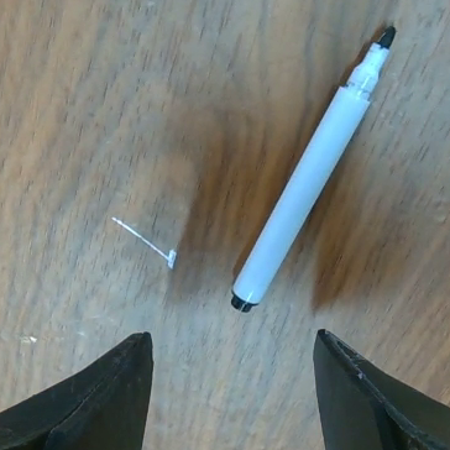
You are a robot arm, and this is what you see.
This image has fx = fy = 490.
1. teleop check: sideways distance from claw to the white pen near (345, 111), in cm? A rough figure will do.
Should be 3 cm to the right.
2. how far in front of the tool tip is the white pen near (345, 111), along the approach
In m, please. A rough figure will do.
That'd be 0.04 m.
